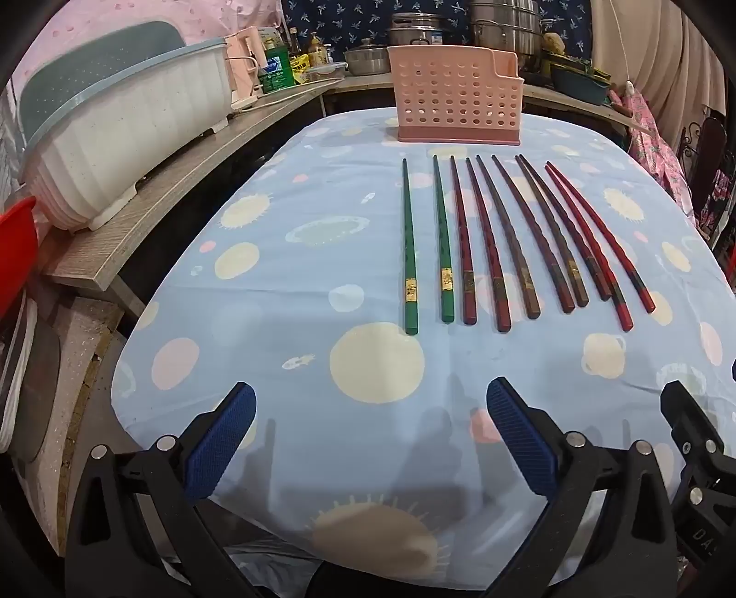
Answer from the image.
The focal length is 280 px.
Estimate the camera's range to the planet-print tablecloth seen at (276,258). A rough figure will do.
23 cm

Taking depth into account, what's the distance between the planet-print tablecloth seen at (276,258) and pixel (417,428)? A rough figure will do.
17 cm

Say the depth of pixel (334,364). A rough figure will do.
16 cm

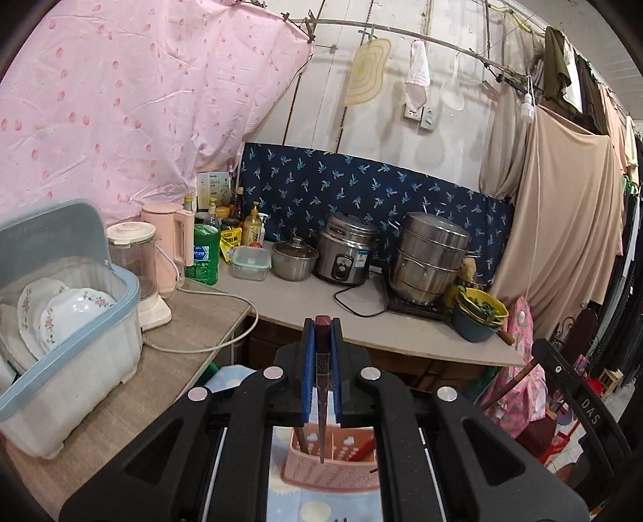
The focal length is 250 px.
Estimate the camera's range to the pink perforated utensil holder seen at (341,472). A rough figure will do.
26 cm

Taking depth into account, what's the distance between the pink perforated utensil holder seen at (341,472) and pixel (412,378)? A rough figure will do.
78 cm

Say the depth of the kettle seen at (173,245). A rough figure will do.
59 cm

